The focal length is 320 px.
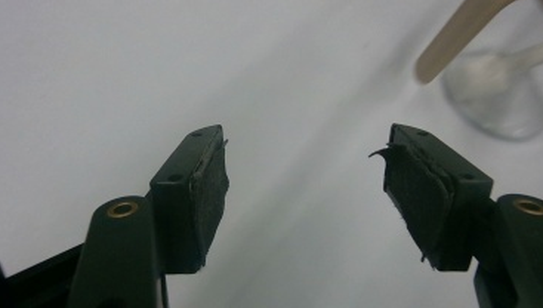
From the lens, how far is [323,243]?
159 millimetres

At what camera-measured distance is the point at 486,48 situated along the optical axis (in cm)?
21.6

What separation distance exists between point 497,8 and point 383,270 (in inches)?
5.12

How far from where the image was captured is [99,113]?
0.178m

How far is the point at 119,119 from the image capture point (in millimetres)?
177

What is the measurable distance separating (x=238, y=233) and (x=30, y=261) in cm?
9.4

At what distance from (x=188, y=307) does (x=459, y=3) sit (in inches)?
10.42

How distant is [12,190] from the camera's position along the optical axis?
0.159 m

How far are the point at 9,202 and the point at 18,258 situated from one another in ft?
0.092

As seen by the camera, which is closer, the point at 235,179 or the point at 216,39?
the point at 235,179

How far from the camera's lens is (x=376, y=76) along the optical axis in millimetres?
200

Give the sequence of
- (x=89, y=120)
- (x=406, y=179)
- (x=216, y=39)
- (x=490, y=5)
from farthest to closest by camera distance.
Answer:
(x=216, y=39) > (x=89, y=120) > (x=490, y=5) > (x=406, y=179)

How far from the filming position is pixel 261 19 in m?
0.210

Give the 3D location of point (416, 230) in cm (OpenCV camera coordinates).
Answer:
(4.0, 2.1, 8.6)

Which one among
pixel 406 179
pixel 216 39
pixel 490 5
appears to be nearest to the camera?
pixel 406 179

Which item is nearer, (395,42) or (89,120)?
(89,120)

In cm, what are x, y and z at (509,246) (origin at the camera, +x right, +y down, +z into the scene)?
(4.6, 1.8, 6.0)

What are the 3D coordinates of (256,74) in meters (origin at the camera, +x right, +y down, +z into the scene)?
(-0.009, -0.048, 0.194)

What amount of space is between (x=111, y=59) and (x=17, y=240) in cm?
10.5

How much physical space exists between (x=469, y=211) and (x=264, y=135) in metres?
0.120

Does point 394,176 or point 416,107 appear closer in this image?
point 394,176

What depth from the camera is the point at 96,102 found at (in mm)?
180

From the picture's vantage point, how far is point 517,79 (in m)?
0.207
